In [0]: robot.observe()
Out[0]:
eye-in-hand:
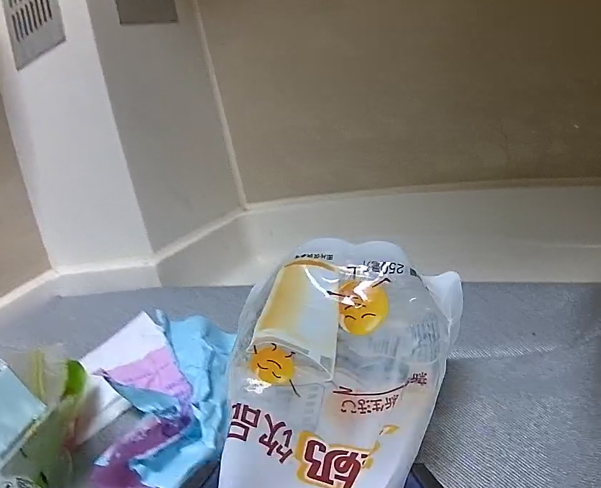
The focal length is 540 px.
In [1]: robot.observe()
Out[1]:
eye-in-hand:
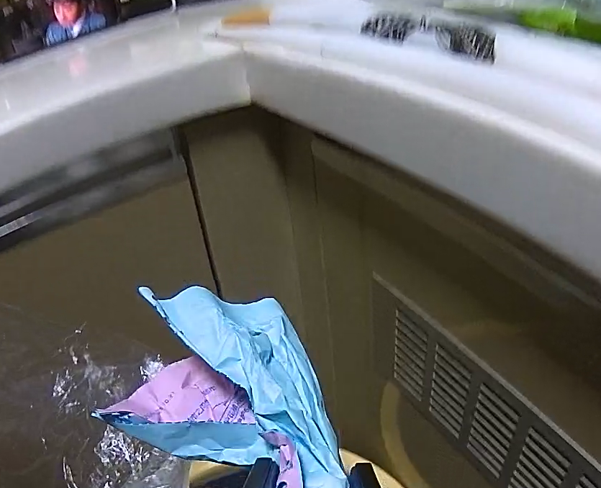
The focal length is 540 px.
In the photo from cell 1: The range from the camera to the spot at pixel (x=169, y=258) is 38.6 cm.
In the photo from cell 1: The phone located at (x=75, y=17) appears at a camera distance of 61.0 cm.
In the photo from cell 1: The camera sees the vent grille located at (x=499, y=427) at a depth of 26.7 cm.
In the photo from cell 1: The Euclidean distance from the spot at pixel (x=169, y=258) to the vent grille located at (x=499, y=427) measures 25.3 cm.
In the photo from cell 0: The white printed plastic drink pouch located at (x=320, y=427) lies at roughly 13.2 cm from the camera.
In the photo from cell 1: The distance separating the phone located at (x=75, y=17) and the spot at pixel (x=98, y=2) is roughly 3.6 cm.
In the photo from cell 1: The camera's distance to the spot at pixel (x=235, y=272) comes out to 42.4 cm.
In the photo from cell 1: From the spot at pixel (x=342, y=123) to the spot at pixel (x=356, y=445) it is 33.2 cm.
